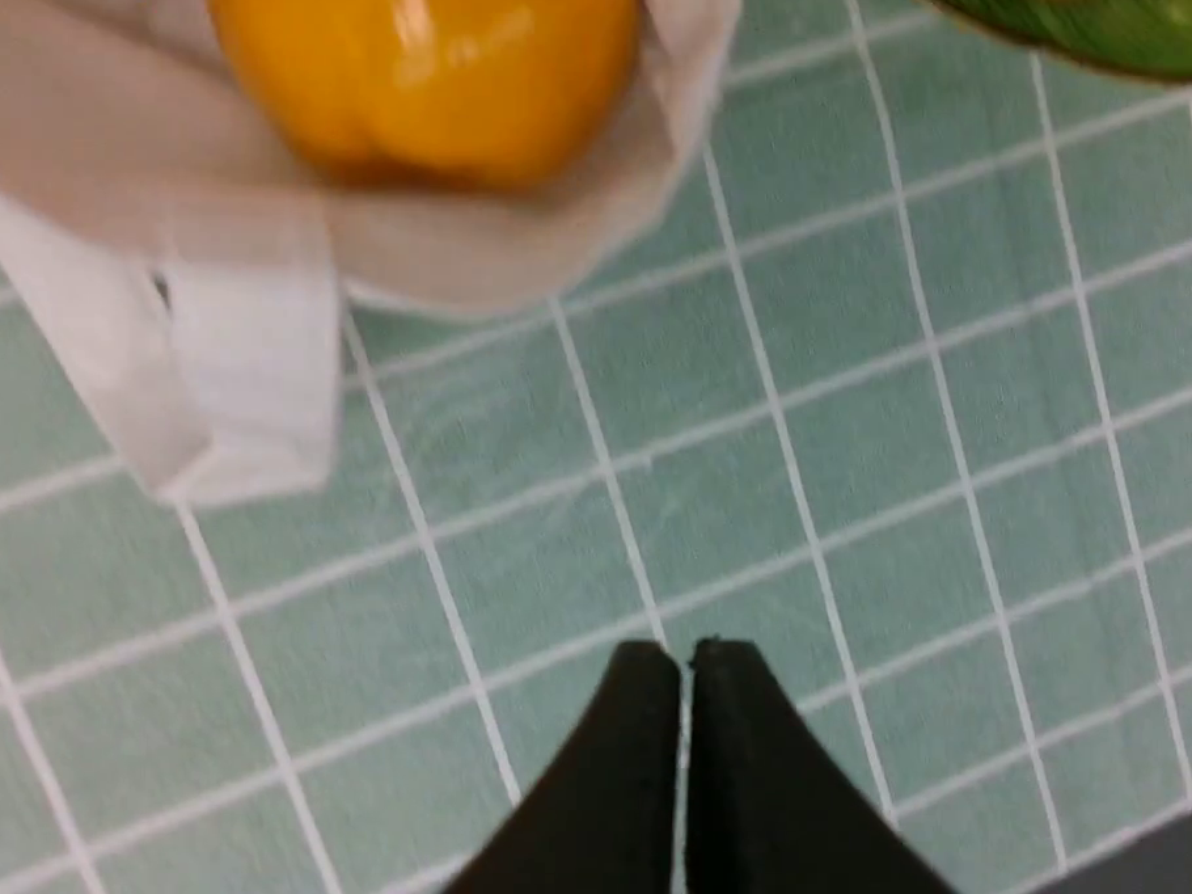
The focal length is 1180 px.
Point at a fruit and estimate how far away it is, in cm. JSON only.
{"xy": [425, 54], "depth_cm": 19.7}
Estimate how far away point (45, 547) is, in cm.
25.5
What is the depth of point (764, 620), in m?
0.309
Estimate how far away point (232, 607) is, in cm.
26.8
